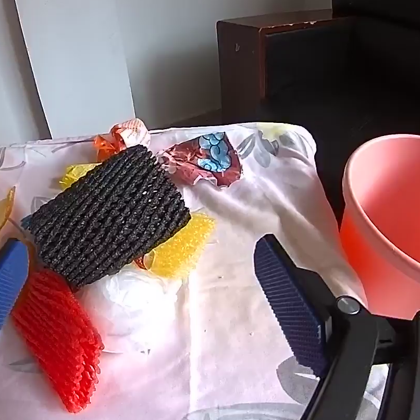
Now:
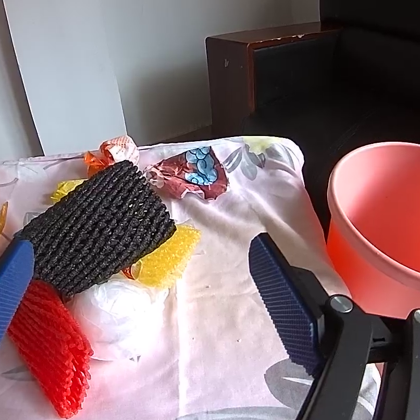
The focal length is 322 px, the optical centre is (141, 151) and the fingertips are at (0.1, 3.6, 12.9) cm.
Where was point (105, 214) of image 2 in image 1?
[118, 202]
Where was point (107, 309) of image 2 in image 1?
[118, 301]
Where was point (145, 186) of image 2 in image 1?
[160, 172]
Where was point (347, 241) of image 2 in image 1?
[362, 233]
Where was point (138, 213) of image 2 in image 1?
[152, 201]
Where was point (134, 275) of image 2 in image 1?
[146, 266]
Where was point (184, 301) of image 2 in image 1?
[196, 293]
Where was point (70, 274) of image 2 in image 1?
[81, 265]
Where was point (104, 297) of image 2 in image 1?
[116, 289]
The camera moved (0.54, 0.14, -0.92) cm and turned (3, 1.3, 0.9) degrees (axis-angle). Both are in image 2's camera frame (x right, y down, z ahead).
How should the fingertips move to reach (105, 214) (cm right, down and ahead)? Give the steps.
Same point in image 1: (118, 202)
Lens distortion: small
Corrected for the turn = (118, 202) rotated by (-3, -1.3, -0.9) degrees = (111, 220)
Parallax in x = 111 - 105 = 6 px, too small to triangulate
Depth by eye ≈ 21.2 cm
Right of the camera = (x - centre x) * depth / focal length = (105 - 141) * 21.2 / 322 = -2.4 cm
Down from the camera = (y - centre y) * depth / focal length = (214 - 151) * 21.2 / 322 = 4.1 cm
From the fingertips = (right, down, depth) - fingertips = (-2.4, 4.1, 21.2) - (0.1, 3.6, 12.9) = (-2.5, 0.5, 8.3) cm
Would the fingertips close on that exact spot? no
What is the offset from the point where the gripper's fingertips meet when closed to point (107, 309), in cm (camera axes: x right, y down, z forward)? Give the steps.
Same point in image 1: (118, 301)
Lens distortion: too large to triangulate
Depth by eye ≈ 17.7 cm
Right of the camera ≈ -2.1 cm
Down from the camera ≈ 9.5 cm
From the fingertips = (right, down, depth) - fingertips = (-2.1, 9.5, 17.7) - (0.1, 3.6, 12.9) = (-2.2, 5.9, 4.8) cm
Would the fingertips close on that exact spot? no
